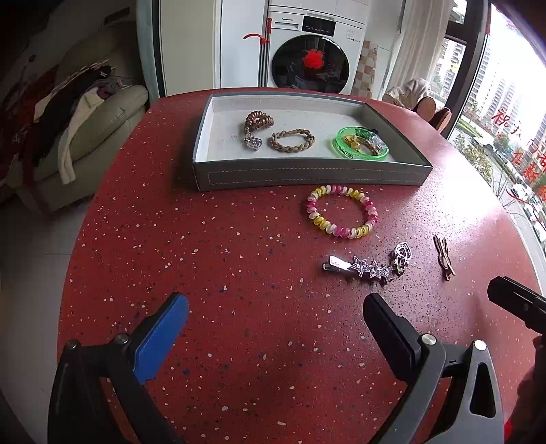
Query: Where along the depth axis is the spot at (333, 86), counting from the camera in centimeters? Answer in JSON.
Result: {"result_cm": 109.5}
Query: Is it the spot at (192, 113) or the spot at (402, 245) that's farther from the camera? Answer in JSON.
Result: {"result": "spot at (192, 113)"}
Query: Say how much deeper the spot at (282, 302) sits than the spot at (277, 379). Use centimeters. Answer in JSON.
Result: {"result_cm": 3.2}
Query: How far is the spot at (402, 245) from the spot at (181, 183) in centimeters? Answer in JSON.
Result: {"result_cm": 23.2}
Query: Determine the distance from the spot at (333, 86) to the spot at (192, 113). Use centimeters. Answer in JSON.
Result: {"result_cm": 119.9}
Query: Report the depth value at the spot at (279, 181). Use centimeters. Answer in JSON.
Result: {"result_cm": 20.2}
